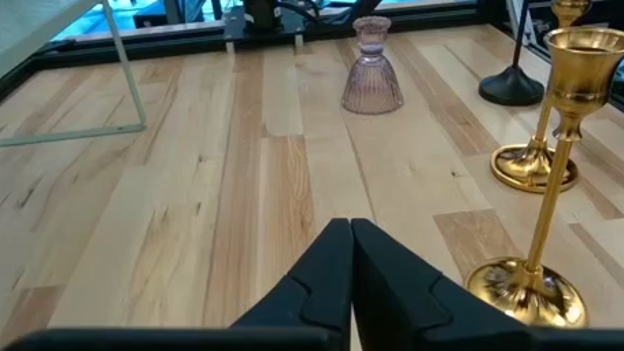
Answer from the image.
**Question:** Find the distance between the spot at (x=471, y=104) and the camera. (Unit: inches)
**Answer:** I'd say 19.3 in.

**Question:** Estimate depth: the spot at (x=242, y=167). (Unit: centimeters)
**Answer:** Somewhere near 42.3 cm.

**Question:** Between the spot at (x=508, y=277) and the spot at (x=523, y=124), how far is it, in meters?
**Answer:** Looks like 0.229 m.

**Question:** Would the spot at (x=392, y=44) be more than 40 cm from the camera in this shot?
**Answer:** yes

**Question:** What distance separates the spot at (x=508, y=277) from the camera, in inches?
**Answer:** Around 10.8 in.

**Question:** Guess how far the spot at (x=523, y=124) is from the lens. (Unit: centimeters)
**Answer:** About 44.8 cm from the camera.

